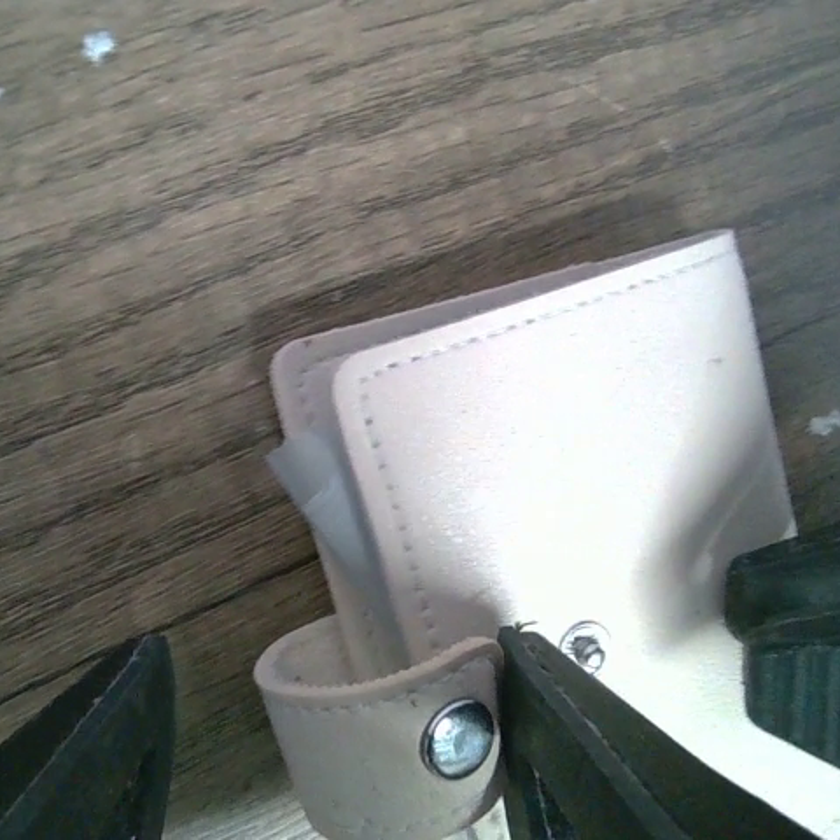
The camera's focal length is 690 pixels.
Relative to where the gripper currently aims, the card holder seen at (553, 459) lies 0.03 m right and 0.03 m up.
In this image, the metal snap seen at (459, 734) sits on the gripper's right.
